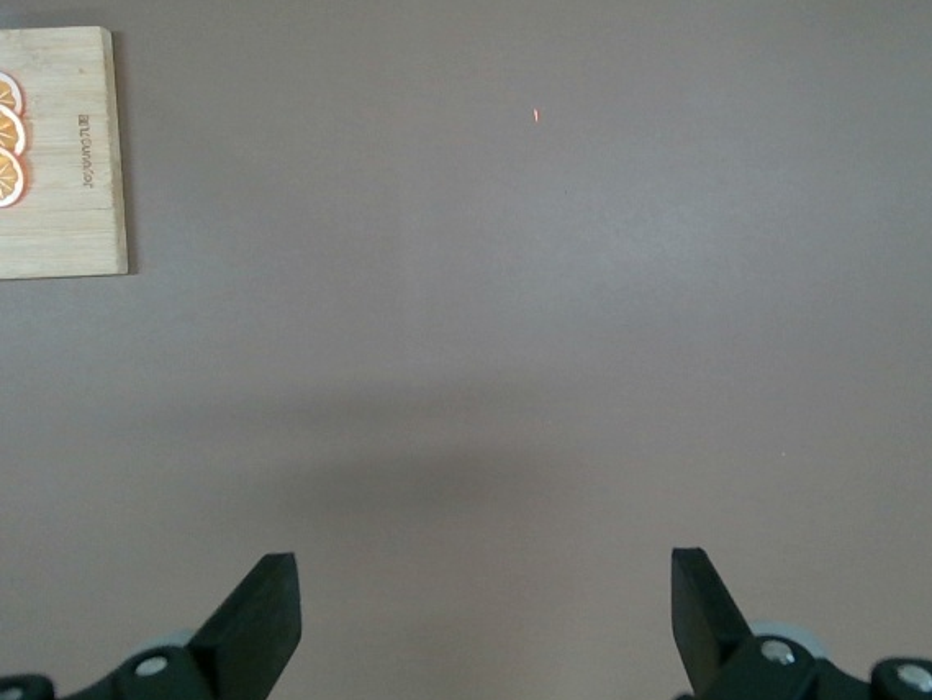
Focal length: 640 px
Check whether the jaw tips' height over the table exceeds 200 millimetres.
Yes
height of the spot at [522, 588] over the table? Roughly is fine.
Approx. 0 millimetres
